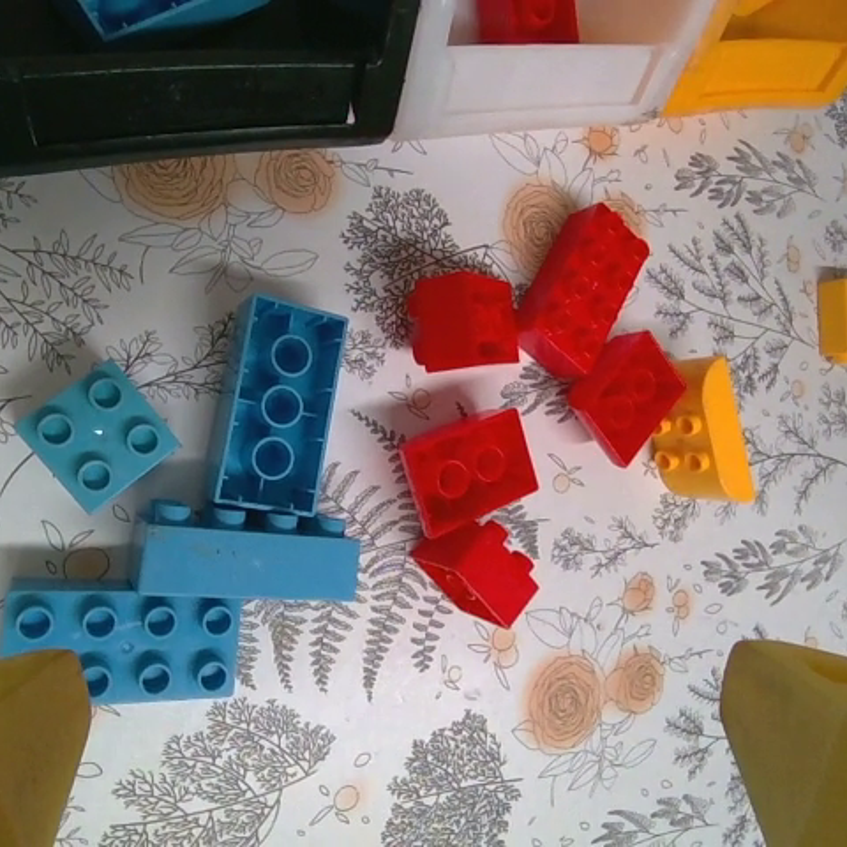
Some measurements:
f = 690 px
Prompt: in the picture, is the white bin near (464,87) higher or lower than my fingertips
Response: higher

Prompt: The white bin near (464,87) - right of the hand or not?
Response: yes

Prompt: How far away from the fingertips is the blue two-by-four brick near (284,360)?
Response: 13.8 centimetres

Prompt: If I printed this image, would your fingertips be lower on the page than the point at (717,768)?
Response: no

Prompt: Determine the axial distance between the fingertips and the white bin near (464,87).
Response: 17.7 centimetres

